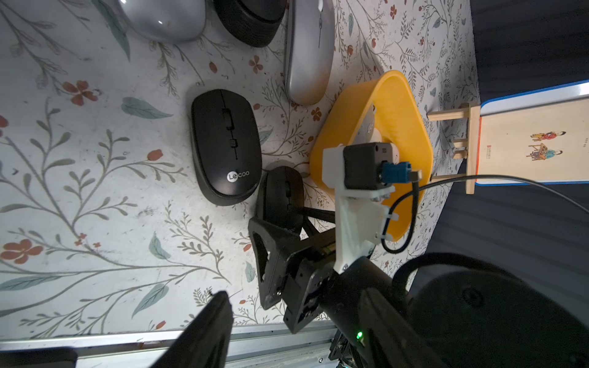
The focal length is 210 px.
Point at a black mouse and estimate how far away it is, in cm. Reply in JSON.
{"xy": [225, 138], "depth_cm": 17.1}
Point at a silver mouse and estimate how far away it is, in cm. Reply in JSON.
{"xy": [311, 14], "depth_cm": 19.5}
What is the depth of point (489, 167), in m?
0.446
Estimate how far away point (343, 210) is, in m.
0.155
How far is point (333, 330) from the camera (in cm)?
41.5
